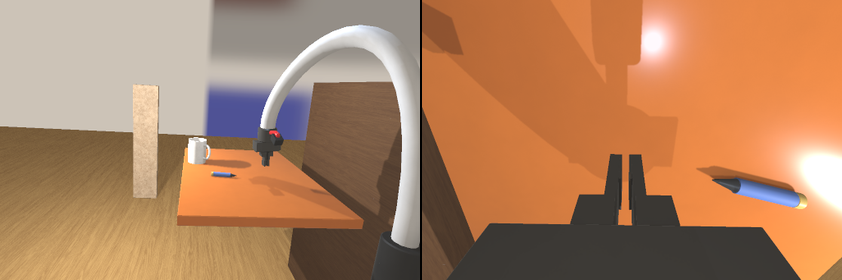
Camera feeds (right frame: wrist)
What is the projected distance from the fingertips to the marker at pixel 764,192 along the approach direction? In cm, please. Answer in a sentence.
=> Along the gripper's pointing direction, the marker at pixel 764,192 lies ahead of the fingertips by 4.4 cm.
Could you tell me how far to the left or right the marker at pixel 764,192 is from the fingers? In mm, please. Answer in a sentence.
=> Centering the tool tip on the marker at pixel 764,192 calls for a sideways translation of 139 mm to the right.
